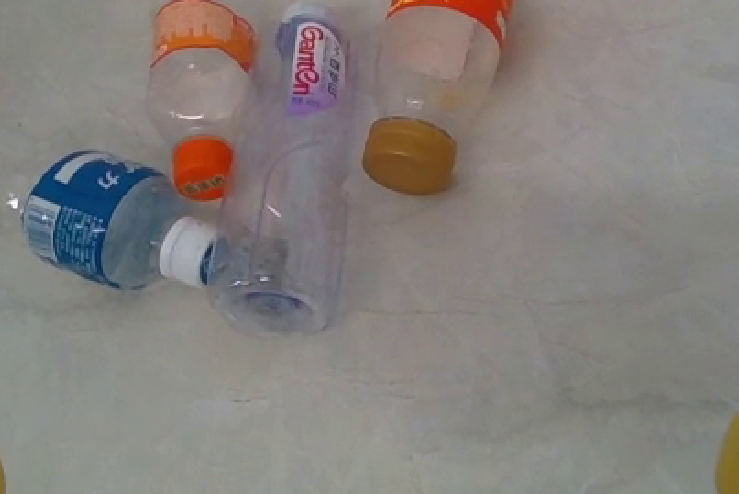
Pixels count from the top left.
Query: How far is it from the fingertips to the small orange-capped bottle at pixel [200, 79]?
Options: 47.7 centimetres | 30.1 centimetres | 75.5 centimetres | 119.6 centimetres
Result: 30.1 centimetres
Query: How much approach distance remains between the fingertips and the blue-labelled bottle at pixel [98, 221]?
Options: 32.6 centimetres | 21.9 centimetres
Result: 21.9 centimetres
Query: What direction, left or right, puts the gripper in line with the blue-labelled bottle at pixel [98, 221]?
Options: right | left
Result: left
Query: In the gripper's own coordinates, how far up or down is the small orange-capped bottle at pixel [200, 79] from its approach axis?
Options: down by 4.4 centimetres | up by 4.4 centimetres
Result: down by 4.4 centimetres
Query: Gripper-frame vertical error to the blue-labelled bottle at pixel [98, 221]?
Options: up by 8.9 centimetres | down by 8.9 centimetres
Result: down by 8.9 centimetres
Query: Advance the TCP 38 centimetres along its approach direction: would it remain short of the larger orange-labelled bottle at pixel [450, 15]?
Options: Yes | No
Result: No
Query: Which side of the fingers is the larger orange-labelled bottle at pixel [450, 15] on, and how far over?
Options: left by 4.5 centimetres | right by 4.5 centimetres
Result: right by 4.5 centimetres
